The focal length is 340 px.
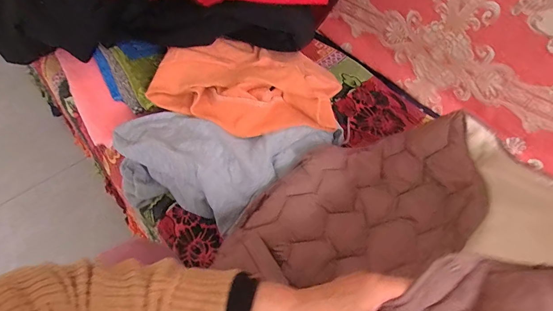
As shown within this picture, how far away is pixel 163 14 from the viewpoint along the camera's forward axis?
1.819 feet

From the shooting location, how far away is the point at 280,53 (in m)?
0.555

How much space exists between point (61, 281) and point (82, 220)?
0.932 m

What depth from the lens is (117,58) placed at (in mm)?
590

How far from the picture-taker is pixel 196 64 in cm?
52.7

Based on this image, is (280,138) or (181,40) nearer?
(280,138)

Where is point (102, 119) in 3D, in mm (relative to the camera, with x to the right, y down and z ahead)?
(-311, -65, 601)

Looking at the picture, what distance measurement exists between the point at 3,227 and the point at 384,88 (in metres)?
1.167

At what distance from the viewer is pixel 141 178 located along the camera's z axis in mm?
541

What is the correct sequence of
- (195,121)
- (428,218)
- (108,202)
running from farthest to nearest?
(108,202)
(195,121)
(428,218)

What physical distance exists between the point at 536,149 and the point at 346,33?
1.465ft

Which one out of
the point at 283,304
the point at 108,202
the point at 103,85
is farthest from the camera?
the point at 108,202

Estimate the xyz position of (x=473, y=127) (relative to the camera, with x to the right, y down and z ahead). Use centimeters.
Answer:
(28.6, -4.1, 48.8)

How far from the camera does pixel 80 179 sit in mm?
1035

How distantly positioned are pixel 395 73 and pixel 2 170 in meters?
1.309

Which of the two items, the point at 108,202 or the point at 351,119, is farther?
the point at 108,202

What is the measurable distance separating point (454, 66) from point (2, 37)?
79.7 centimetres

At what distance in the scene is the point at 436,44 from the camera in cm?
61.8

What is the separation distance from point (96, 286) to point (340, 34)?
0.707m

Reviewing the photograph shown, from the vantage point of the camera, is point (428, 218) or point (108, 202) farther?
point (108, 202)

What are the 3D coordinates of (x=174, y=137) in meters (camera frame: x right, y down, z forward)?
(-0.152, -0.027, 0.500)

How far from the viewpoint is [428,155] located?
1.622 feet

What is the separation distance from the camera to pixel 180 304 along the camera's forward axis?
0.284 m
